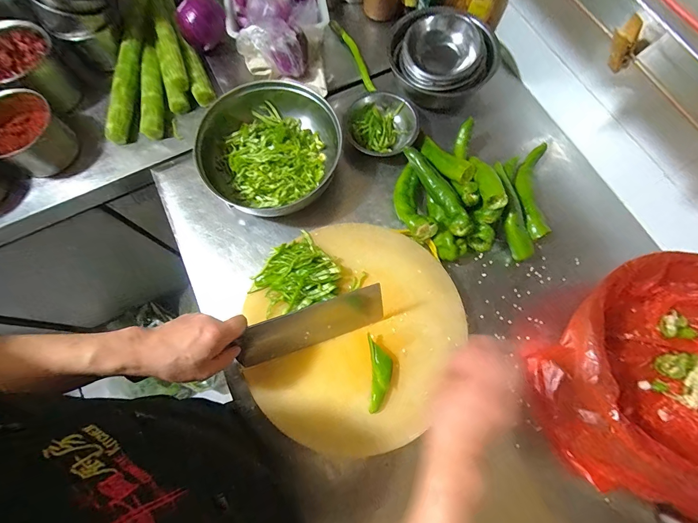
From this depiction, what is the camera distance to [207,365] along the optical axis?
395 mm

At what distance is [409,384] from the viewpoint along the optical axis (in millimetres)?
506

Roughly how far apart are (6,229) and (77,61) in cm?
37.7

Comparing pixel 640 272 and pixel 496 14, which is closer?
pixel 640 272

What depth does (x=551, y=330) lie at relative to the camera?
552 millimetres

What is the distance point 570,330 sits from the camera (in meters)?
0.481

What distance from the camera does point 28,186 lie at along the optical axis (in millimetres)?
631

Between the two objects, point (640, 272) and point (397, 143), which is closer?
point (640, 272)

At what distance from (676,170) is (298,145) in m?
0.640

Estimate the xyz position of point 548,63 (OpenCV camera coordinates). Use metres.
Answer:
(0.404, -0.401, 0.659)

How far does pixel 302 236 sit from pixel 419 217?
205 millimetres

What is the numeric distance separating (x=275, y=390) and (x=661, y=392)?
60.7 centimetres

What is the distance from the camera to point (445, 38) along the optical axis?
62.7 centimetres

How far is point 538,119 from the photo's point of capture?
2.504 ft

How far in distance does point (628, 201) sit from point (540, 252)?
0.199 m

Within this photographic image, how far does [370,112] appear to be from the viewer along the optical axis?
2.167 feet

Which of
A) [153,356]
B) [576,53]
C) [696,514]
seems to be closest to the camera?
[153,356]

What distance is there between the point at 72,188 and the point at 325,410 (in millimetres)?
644

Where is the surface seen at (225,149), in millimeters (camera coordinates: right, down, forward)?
(-243, -219, 636)

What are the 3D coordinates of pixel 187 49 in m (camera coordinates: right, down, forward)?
(-0.324, -0.424, 0.649)

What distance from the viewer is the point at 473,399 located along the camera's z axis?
32.3cm

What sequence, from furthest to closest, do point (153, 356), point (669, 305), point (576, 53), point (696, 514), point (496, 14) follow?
point (496, 14), point (576, 53), point (669, 305), point (696, 514), point (153, 356)

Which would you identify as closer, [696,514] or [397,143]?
[696,514]
